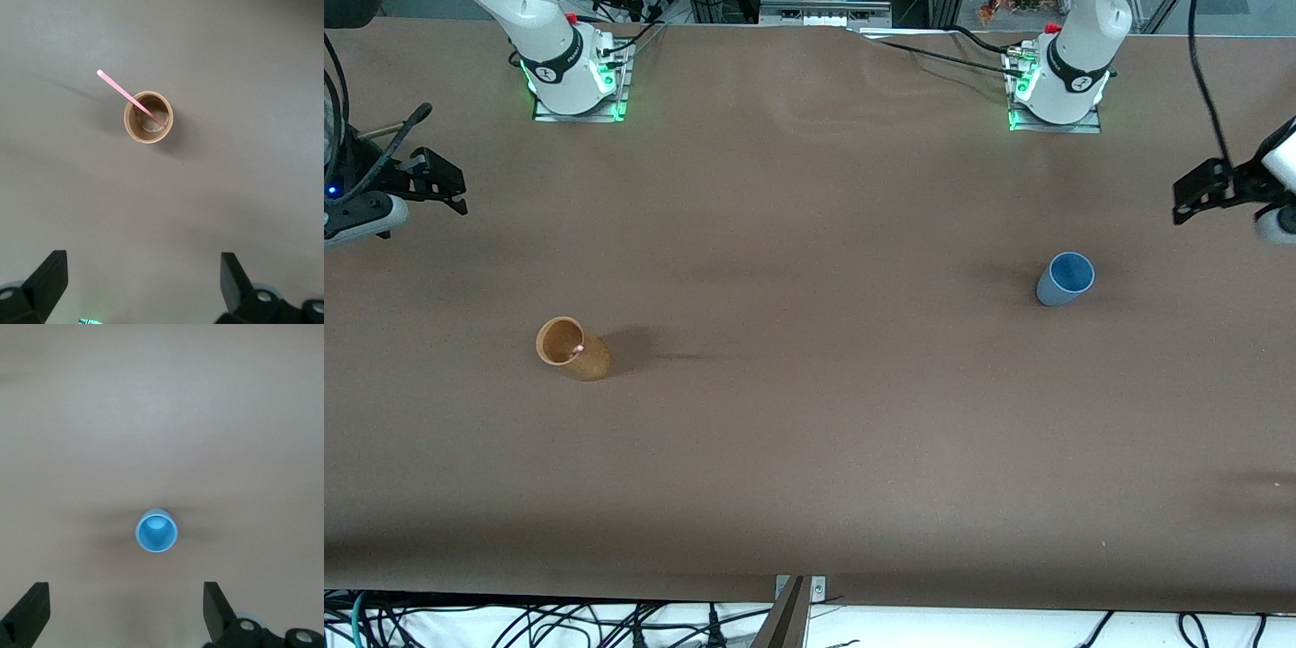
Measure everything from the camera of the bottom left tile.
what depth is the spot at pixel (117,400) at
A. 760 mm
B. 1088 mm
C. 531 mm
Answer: C. 531 mm
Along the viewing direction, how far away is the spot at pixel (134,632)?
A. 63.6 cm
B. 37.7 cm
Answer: A. 63.6 cm
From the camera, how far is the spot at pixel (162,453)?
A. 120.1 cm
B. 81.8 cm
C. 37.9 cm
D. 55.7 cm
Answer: D. 55.7 cm
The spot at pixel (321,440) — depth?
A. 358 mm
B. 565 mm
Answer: B. 565 mm
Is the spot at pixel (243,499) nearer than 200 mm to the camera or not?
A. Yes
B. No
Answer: B. No
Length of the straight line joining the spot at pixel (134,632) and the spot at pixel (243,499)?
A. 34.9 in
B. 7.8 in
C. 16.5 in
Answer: C. 16.5 in
